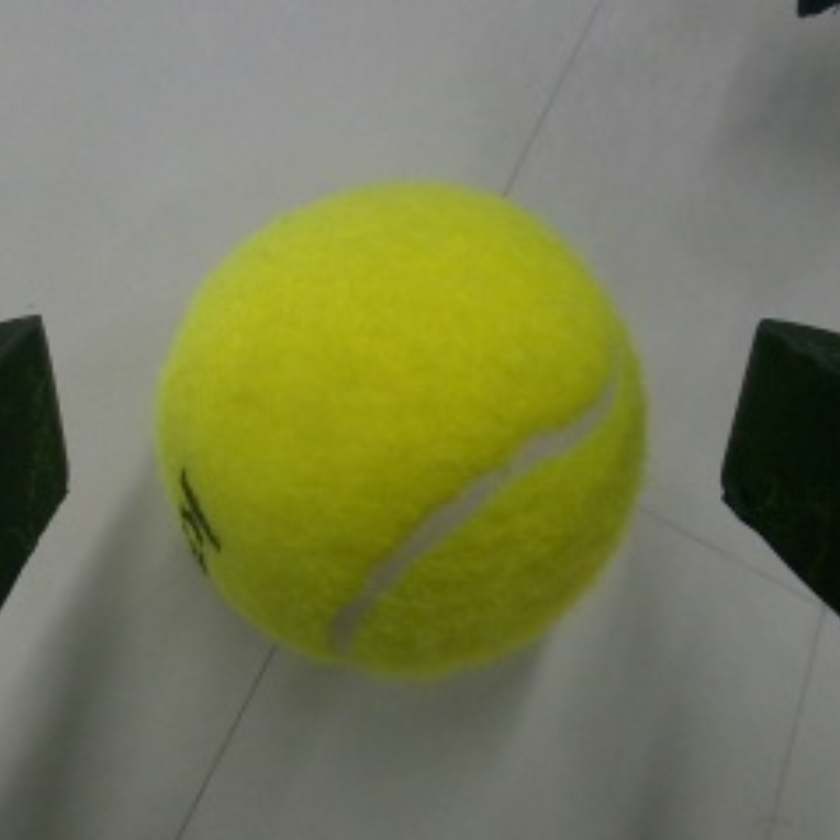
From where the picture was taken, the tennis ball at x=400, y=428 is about 7.7 cm away.
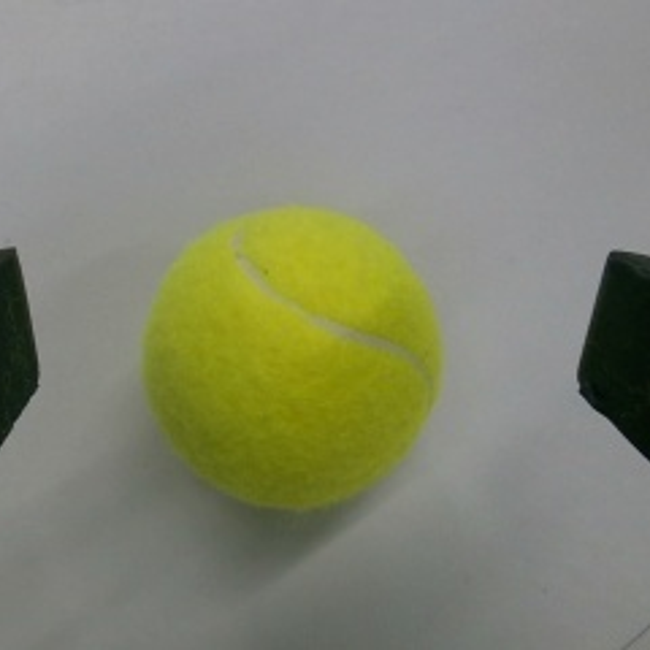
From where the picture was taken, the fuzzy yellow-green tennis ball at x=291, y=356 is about 10.3 cm away.
